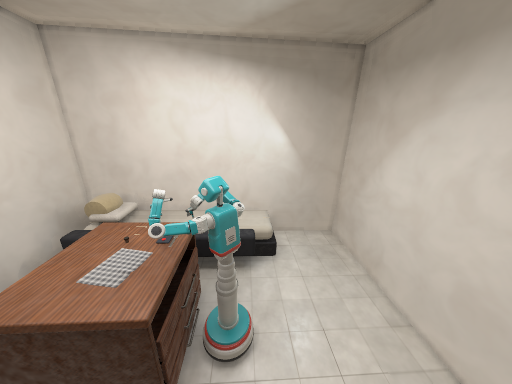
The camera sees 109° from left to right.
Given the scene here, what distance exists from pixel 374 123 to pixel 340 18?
3.559ft

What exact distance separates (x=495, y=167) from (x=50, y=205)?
13.099ft

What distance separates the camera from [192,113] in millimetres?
2401

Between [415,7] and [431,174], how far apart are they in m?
1.423

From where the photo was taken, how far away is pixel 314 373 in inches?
50.77

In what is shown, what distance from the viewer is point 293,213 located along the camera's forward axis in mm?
2976

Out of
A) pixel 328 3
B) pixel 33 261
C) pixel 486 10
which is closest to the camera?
pixel 486 10

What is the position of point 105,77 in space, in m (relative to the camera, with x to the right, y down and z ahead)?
(-1.802, -1.371, 2.214)

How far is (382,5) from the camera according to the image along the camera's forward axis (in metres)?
1.549

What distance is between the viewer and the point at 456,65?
129.9cm

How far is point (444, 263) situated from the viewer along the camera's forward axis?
53.89 inches

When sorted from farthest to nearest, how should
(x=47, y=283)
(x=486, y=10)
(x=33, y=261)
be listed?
(x=33, y=261), (x=486, y=10), (x=47, y=283)

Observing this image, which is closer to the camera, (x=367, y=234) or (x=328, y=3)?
(x=328, y=3)

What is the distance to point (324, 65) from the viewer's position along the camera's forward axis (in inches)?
91.00

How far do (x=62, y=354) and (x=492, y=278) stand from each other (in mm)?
2347

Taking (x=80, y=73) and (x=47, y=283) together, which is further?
(x=80, y=73)

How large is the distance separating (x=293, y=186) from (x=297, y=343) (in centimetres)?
188.4

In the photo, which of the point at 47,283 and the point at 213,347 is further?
the point at 213,347

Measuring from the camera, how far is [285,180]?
109.53 inches

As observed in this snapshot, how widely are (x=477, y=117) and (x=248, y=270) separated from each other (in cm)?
229.7

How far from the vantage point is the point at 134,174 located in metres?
2.616

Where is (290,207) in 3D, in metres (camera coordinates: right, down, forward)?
(0.548, 0.246, 2.937)

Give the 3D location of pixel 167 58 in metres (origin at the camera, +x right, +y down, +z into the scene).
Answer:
(-1.048, -1.580, 2.189)
